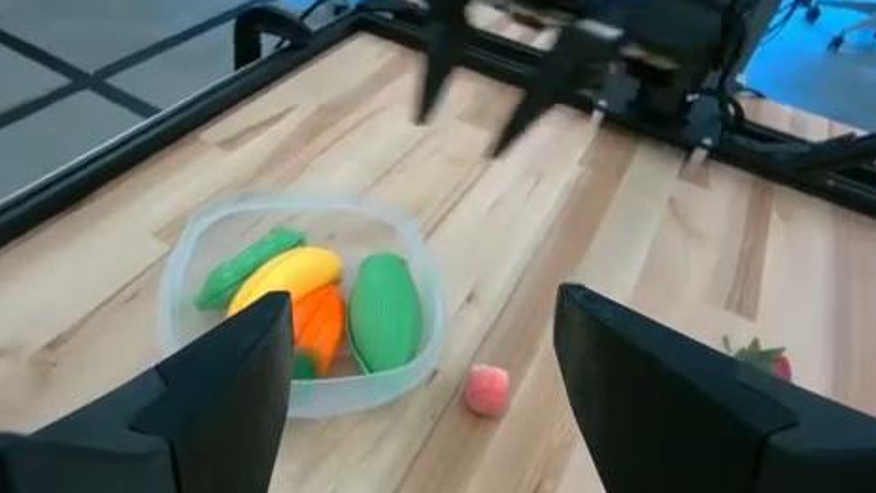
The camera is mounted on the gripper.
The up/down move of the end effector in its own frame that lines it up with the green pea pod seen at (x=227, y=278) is 12.5cm down.
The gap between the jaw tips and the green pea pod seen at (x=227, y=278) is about 31.1cm.
